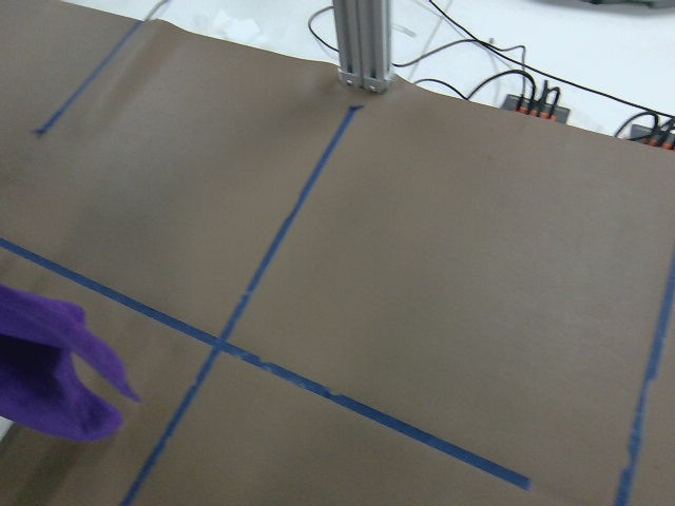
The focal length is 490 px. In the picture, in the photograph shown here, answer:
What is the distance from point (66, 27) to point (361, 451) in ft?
2.584

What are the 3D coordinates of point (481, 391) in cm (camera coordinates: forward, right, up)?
(46.0, 13.5, -13.2)

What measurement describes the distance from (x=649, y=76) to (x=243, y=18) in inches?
27.04

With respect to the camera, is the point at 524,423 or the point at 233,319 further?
the point at 233,319

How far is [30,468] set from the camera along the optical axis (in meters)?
0.474

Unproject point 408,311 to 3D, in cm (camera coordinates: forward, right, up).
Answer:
(50.3, 7.2, -6.2)

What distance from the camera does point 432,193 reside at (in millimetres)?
563

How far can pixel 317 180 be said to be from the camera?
590 mm

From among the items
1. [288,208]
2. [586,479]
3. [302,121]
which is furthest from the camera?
[302,121]

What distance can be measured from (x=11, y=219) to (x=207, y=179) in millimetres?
257

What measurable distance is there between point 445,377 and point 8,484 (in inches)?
17.13

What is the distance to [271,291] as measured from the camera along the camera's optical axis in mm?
530

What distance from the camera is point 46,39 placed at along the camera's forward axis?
77.5 cm

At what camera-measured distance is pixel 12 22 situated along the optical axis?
2.652 feet

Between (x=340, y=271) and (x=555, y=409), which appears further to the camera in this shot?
(x=340, y=271)

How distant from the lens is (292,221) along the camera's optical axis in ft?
1.862

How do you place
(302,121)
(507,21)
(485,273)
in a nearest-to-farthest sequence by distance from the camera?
(485,273), (302,121), (507,21)

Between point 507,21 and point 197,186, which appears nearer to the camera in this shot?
point 197,186

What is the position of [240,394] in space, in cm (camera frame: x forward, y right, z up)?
(48.4, -9.7, -14.2)

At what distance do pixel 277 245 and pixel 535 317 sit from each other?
28.4cm

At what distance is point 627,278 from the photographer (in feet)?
1.617

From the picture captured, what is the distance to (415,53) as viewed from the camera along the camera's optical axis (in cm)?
81.3

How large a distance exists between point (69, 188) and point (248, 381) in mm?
362
